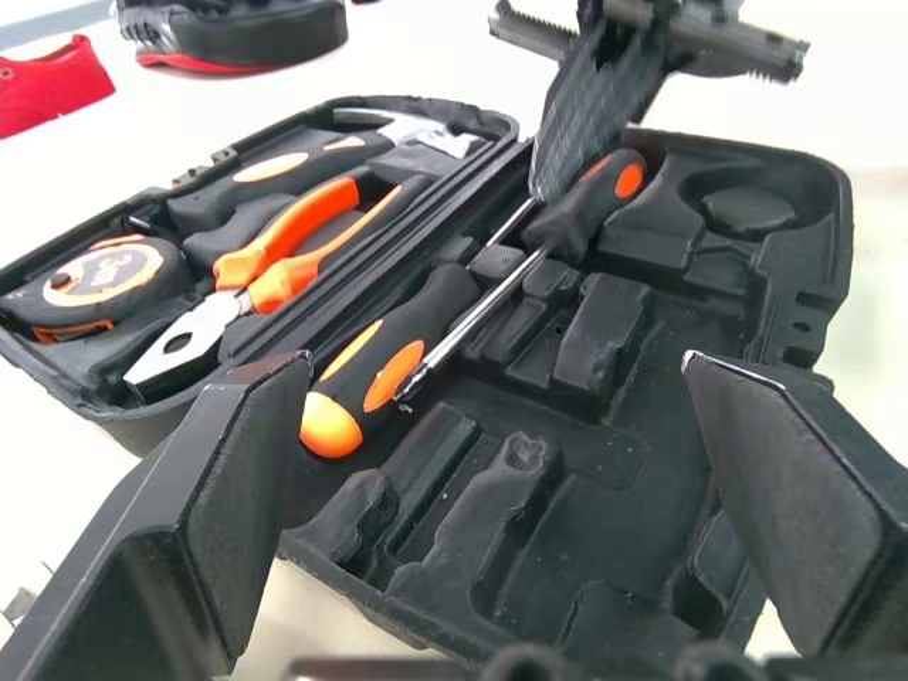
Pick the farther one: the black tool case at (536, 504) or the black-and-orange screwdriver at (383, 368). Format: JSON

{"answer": "black-and-orange screwdriver"}

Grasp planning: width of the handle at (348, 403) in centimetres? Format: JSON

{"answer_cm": 2}

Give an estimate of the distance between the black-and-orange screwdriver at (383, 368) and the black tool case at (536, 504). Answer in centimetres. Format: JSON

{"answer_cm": 6}

